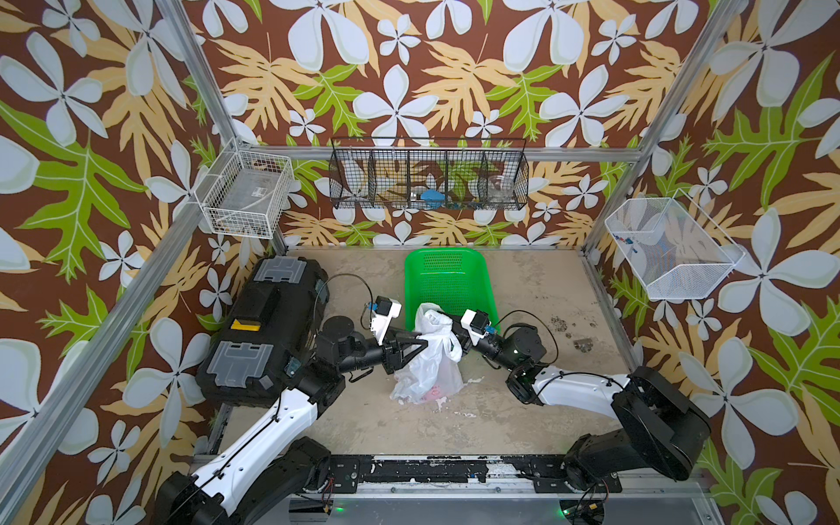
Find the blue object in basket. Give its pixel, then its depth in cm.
(431, 197), 96.4 cm
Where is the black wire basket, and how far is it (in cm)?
(398, 173), 99.8 cm
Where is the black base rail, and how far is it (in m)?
(343, 474), 0.756 m
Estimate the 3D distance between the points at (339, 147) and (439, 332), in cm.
62.8
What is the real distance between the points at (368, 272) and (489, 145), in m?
0.584
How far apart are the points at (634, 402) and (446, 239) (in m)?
0.891
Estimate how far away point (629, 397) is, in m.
0.463
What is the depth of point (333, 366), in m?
0.581
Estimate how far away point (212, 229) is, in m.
0.804
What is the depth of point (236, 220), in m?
0.788
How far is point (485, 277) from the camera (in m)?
1.030
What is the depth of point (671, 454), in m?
0.425
